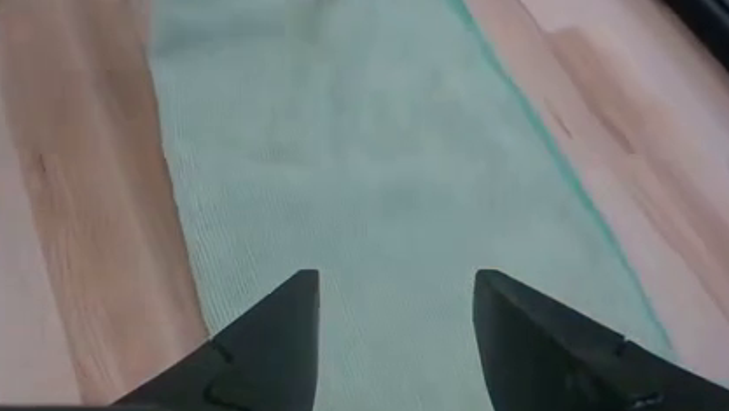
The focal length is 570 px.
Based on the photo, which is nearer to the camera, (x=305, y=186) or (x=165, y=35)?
(x=305, y=186)

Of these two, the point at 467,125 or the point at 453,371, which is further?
the point at 467,125

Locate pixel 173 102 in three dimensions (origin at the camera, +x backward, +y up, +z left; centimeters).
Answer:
(-29.9, 5.5, 10.2)

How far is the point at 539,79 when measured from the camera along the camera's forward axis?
33.8 centimetres

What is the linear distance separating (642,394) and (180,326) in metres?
0.221

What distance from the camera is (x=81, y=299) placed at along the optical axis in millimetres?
249

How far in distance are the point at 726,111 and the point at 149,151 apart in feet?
1.095

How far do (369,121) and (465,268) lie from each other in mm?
94

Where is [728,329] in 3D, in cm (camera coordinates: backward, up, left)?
(-28.5, -6.1, -17.8)

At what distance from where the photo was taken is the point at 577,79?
342 millimetres

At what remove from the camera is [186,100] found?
0.301m

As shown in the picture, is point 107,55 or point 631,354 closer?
point 631,354

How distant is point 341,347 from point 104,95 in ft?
0.595

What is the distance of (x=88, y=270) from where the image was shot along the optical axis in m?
0.255

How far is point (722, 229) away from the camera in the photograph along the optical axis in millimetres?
309

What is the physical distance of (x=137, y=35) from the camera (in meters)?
0.315

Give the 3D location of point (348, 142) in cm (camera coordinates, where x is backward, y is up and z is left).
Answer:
(-30.3, 3.3, 0.9)

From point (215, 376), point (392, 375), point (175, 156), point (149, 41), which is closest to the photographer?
point (215, 376)

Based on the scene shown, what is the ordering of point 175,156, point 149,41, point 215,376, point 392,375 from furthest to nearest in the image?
1. point 149,41
2. point 175,156
3. point 392,375
4. point 215,376

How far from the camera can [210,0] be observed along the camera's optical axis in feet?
1.090

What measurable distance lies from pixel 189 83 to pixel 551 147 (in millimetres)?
202

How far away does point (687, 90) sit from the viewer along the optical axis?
1.146 ft

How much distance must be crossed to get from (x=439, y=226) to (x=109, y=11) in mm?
224
